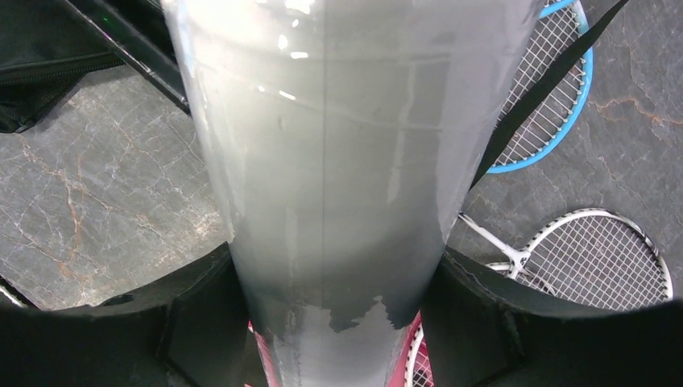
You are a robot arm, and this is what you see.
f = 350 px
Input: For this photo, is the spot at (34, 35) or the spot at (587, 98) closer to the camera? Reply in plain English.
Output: The spot at (34, 35).
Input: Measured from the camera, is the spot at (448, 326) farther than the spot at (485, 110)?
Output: yes
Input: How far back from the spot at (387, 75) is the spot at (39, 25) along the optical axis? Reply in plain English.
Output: By about 17.7 cm.
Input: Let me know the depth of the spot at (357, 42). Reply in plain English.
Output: Estimated at 4.8 cm.
